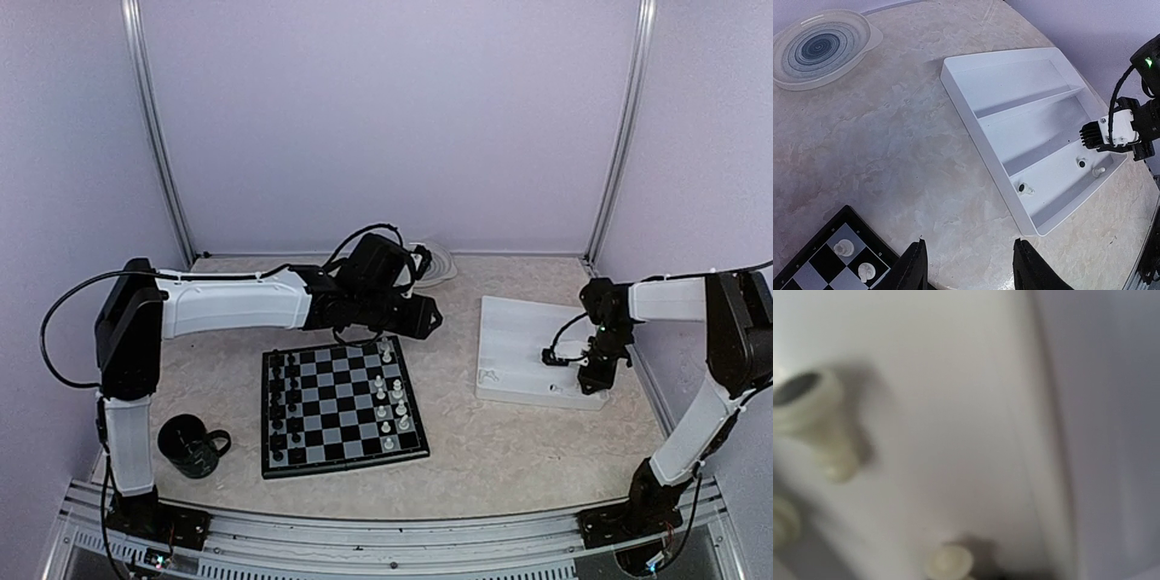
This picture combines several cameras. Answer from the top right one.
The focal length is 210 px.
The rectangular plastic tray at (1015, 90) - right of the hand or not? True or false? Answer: True.
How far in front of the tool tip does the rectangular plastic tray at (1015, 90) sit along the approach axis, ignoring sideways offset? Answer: 29cm more.
